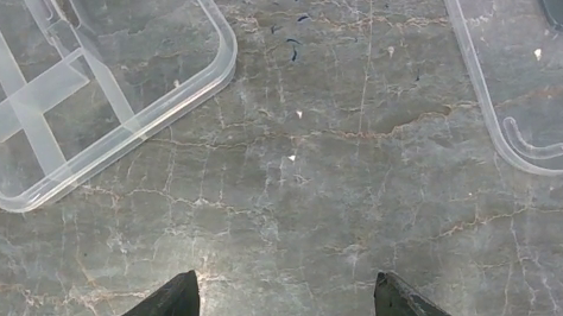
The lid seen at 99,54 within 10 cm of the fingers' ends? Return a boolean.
False
